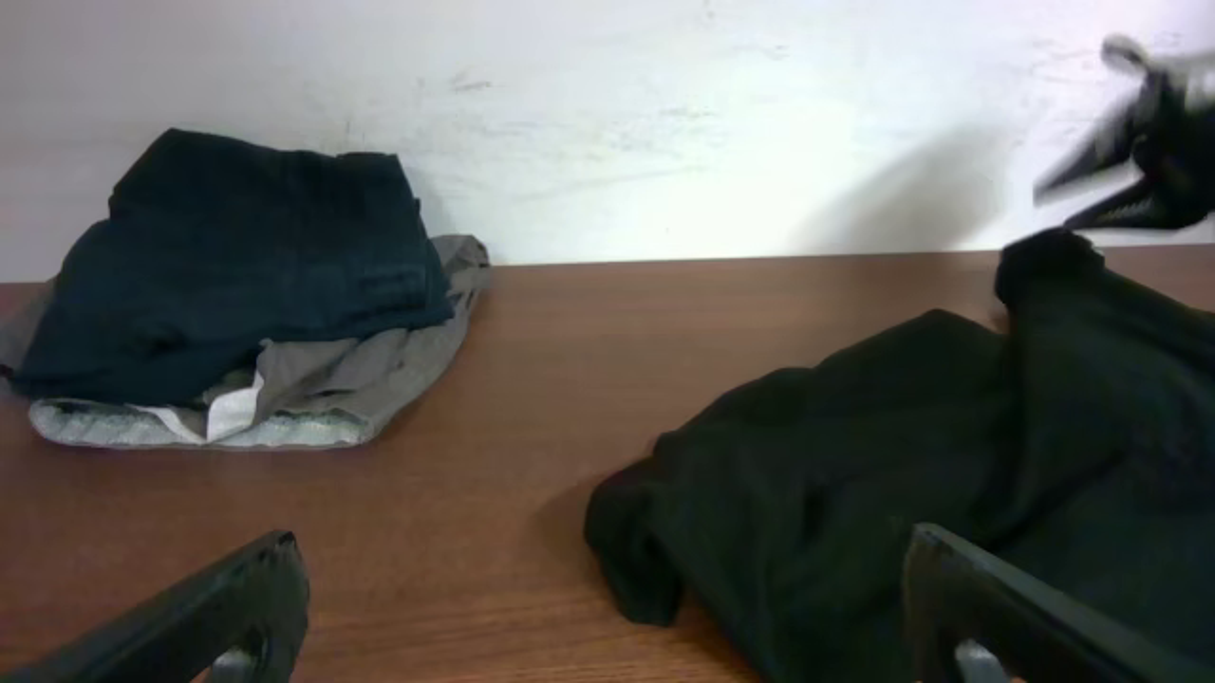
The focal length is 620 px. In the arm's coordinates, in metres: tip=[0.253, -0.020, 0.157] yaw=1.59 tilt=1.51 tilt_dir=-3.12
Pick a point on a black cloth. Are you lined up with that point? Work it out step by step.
Black cloth: at (259, 245)
Spot straight below the gripper: below the picture
Error right in the picture ~ -0.256 m
Error up in the picture ~ 0.359 m
Picture right, in the arm's axes = (cos(yaw), sin(yaw)) = (cos(1.59), sin(1.59)) = (-0.019, 1.000)
Picture up, in the arm's axes = (-sin(yaw), cos(yaw)) = (-1.000, -0.019)
Move = error right * picture right + error up * picture up = -0.256 * (-0.019, 1.000) + 0.359 * (-1.000, -0.019) = (-0.354, -0.263) m
New position = tip + move = (0.253, -0.020) + (-0.354, -0.263) = (-0.101, -0.283) m
Distance to move = sqrt((-0.354)**2 + (-0.263)**2) = 0.441 m
Lined up (within 0.02 m)? 0.441 >= 0.02, so no
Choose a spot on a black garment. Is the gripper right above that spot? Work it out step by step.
Black garment: at (1028, 437)
Spot straight below the gripper: below the picture
Error right in the picture ~ 0.238 m
Error up in the picture ~ 0.208 m
Picture right, in the arm's axes = (cos(yaw), sin(yaw)) = (cos(1.59), sin(1.59)) = (-0.019, 1.000)
Picture up, in the arm's axes = (-sin(yaw), cos(yaw)) = (-1.000, -0.019)
Move = error right * picture right + error up * picture up = 0.238 * (-0.019, 1.000) + 0.208 * (-1.000, -0.019) = (-0.213, 0.234) m
New position = tip + move = (0.253, -0.020) + (-0.213, 0.234) = (0.040, 0.214) m
Distance to move = sqrt((-0.213)**2 + 0.234**2) = 0.316 m
Lined up (within 0.02 m)? 0.316 >= 0.02, so no
